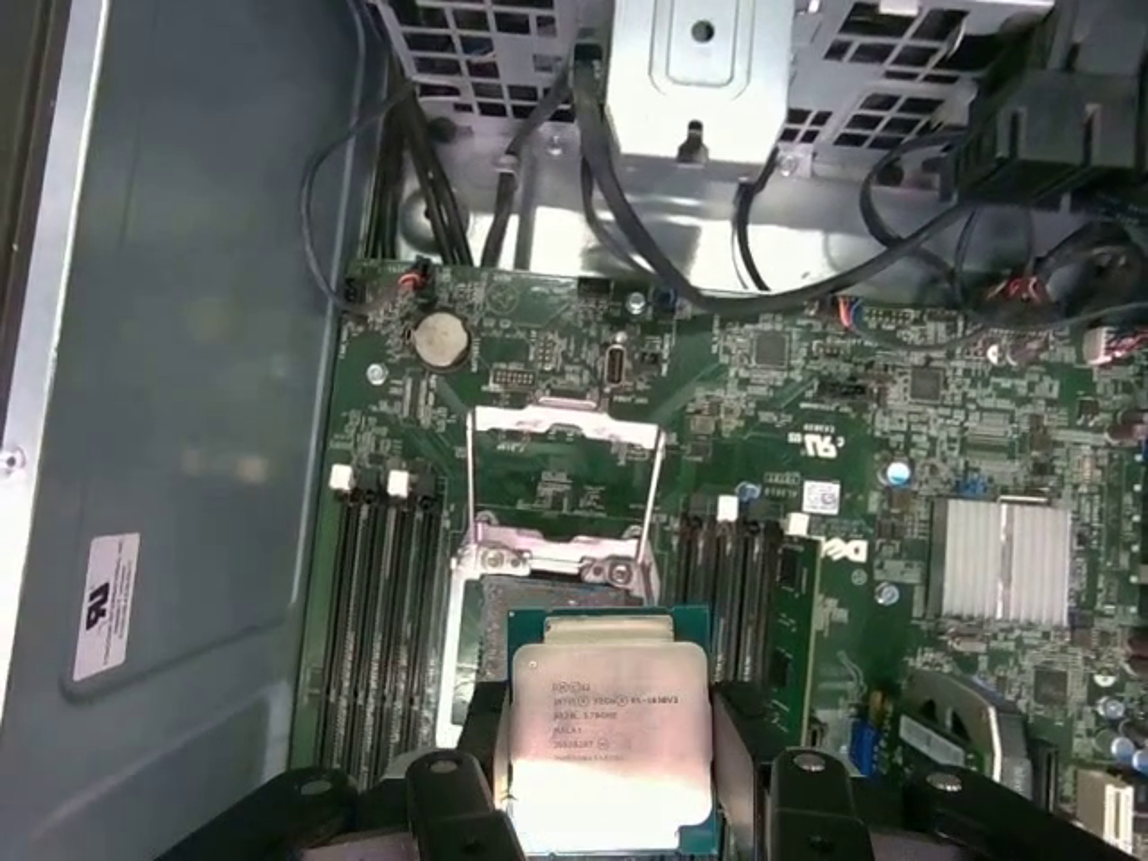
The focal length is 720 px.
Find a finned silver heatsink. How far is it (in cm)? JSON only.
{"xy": [1001, 555], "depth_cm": 24.6}
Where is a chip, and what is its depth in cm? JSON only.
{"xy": [926, 381], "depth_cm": 26.3}
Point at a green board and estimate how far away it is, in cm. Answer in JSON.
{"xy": [786, 411], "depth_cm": 26.4}
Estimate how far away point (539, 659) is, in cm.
15.5
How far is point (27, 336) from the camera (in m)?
0.119
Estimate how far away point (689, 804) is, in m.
0.149
